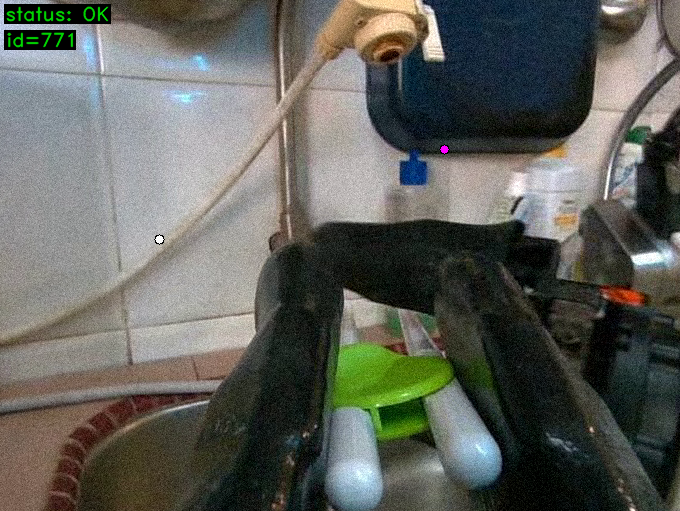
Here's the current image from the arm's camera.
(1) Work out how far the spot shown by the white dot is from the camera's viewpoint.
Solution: 18.5 in
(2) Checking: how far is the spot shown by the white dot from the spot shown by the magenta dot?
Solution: 12.9 in
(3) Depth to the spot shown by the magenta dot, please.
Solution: 22.0 in
